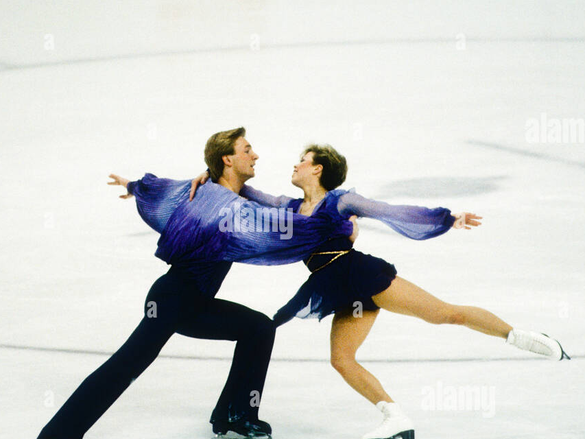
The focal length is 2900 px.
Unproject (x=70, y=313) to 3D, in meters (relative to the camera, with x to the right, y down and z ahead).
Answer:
(-1.30, 0.55, 16.96)

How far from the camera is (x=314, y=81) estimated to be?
2984 centimetres

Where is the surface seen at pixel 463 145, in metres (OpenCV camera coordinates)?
(1.46, -0.63, 24.72)

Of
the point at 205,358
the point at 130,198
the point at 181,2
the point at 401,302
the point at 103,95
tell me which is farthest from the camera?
the point at 181,2

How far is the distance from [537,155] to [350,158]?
1.56m

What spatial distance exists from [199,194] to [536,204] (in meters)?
8.42

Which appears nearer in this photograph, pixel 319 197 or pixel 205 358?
pixel 319 197

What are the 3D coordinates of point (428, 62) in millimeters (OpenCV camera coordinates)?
(1454, -1678, 31152)

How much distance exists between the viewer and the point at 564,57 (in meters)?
30.7

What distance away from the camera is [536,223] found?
20165 millimetres

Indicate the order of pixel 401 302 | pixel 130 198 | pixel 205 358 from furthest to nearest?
pixel 130 198 → pixel 205 358 → pixel 401 302

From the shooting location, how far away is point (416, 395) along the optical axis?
14203 millimetres

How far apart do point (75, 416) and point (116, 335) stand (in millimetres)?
3634

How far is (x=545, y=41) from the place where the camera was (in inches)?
1275

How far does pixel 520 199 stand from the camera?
70.2 ft

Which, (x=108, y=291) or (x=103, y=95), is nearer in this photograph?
(x=108, y=291)

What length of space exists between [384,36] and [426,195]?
41.1 ft

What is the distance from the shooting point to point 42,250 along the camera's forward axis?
64.6 feet

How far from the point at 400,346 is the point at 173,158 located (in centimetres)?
884

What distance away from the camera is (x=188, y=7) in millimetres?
37739

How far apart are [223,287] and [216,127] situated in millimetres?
8269

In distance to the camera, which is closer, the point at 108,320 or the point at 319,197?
the point at 319,197

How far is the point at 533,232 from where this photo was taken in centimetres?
1979
